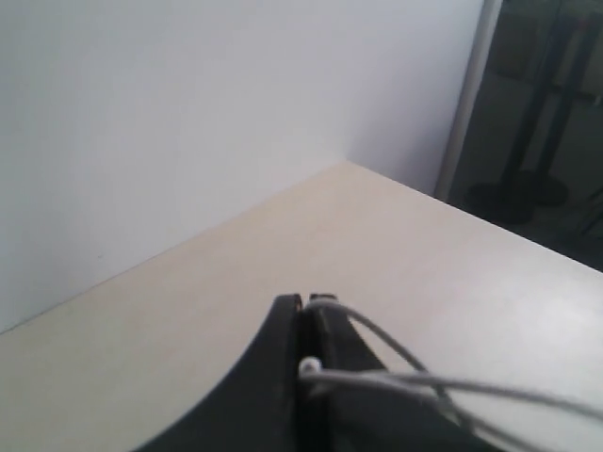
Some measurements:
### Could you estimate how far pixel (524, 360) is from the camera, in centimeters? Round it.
~57 cm.

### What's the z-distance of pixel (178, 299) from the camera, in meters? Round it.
~0.61 m.

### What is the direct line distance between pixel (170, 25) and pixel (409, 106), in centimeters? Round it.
~69 cm.

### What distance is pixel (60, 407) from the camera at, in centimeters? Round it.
~48 cm.

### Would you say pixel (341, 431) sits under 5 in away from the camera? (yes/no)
Yes.

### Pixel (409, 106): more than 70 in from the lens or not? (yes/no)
No.

